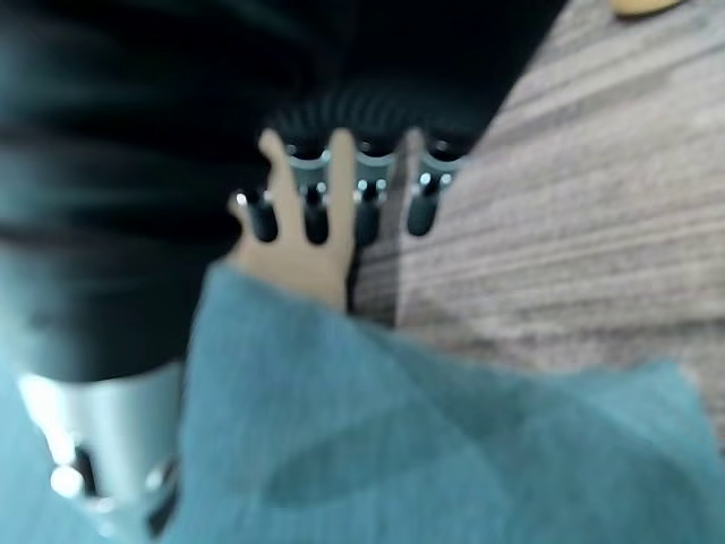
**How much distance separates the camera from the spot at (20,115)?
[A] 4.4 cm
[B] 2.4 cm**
[A] 4.4 cm

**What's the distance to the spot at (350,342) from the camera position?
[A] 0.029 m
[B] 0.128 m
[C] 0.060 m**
[B] 0.128 m

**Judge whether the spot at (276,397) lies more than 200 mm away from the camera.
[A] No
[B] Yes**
[A] No

